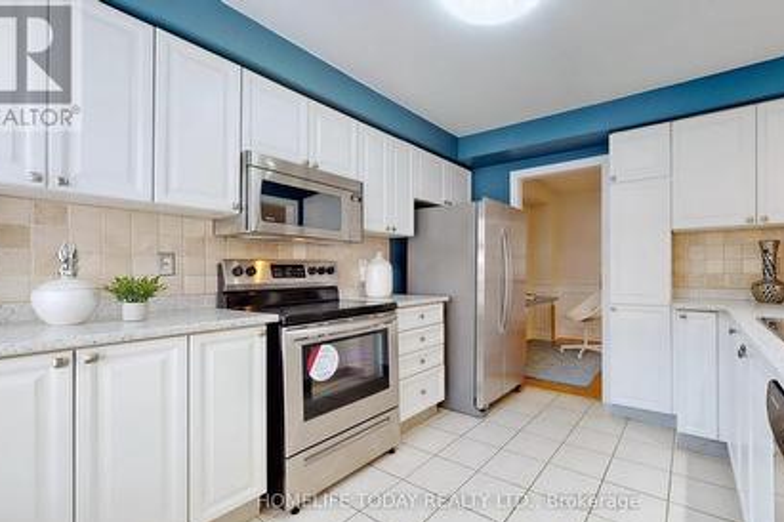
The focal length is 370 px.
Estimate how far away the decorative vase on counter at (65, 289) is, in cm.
137.7
